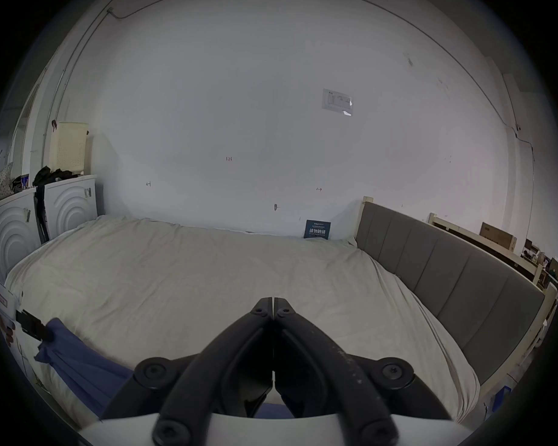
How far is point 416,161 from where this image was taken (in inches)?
41.89

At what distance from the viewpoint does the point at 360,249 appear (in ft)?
3.19

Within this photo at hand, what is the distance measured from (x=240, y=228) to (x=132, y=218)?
0.87m

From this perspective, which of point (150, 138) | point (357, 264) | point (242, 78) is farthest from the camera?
point (150, 138)

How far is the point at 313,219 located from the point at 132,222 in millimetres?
1285

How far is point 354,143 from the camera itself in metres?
1.03

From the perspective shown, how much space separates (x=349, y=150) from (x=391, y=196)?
49.3 cm

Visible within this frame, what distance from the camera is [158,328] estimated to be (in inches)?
12.29

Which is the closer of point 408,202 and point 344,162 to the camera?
point 344,162

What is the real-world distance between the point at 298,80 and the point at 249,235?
1.09 metres

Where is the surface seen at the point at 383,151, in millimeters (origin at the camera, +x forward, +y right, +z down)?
(1046, 773, -530)

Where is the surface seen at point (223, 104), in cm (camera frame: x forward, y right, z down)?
(92.3, -36.5, -78.2)

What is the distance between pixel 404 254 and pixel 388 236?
157 mm

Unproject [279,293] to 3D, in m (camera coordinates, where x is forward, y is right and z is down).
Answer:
(0.546, 0.002, 0.237)

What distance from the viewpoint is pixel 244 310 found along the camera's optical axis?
450 millimetres

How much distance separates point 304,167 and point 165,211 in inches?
40.88

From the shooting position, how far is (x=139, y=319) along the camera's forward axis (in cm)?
31.3

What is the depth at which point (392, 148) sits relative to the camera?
1038mm

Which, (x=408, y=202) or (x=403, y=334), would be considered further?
(x=408, y=202)

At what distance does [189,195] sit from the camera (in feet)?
3.55

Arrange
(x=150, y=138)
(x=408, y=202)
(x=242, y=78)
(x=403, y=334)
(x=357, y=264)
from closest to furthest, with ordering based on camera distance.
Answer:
(x=403, y=334), (x=357, y=264), (x=242, y=78), (x=150, y=138), (x=408, y=202)

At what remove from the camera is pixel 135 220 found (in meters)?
0.95
